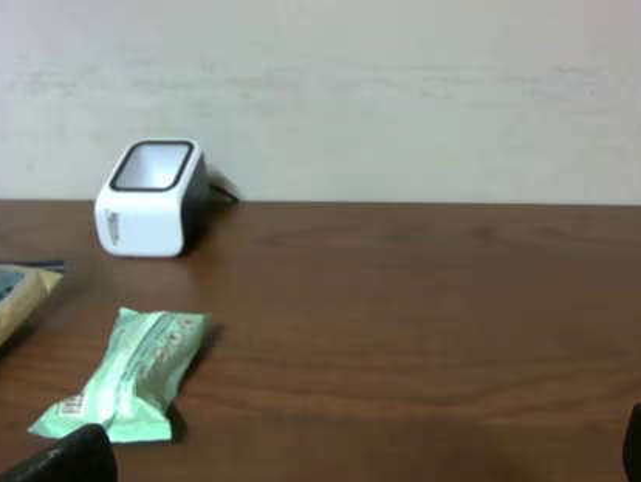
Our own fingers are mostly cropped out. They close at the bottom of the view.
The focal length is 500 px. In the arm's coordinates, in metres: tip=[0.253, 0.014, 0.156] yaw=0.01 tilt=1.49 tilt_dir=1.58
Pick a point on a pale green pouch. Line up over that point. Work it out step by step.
Pale green pouch: pixel (129, 394)
Going straight down, the gripper lands: below the image
Offset right in the image ≈ -0.133 m
Offset up in the image ≈ 0.149 m
Image right, in the arm's axes = (cos(yaw), sin(yaw)) = (cos(0.01), sin(0.01)) = (1.000, 0.010)
Image up, in the arm's axes = (-sin(yaw), cos(yaw)) = (-0.010, 1.000)
Move = offset right × image right + offset up × image up = -0.133 × (1.000, 0.010) + 0.149 × (-0.010, 1.000) = (-0.134, 0.148) m
Goal = tip + move = (0.253, 0.014) + (-0.134, 0.148) = (0.119, 0.162) m
Distance to move = √((-0.134)² + 0.148²) = 0.200 m
Lined up before the move (within 0.02 m)? 0.200 ≥ 0.02, so no
